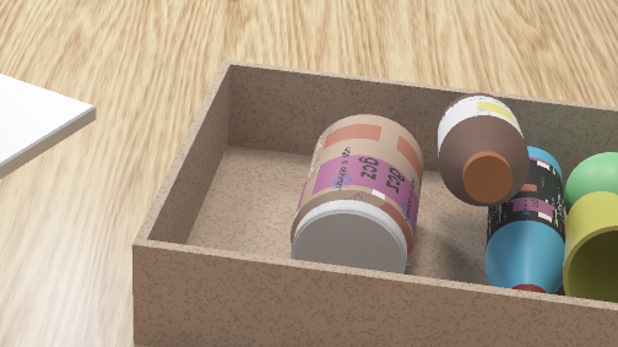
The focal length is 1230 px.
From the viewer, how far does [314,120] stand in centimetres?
95.9

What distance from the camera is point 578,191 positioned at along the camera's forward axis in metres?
0.865

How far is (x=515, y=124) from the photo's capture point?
82.0cm

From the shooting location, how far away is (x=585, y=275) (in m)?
0.811

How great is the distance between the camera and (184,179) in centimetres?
82.6

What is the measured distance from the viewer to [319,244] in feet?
2.566

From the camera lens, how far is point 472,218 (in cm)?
91.0

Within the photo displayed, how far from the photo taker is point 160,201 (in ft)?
2.532
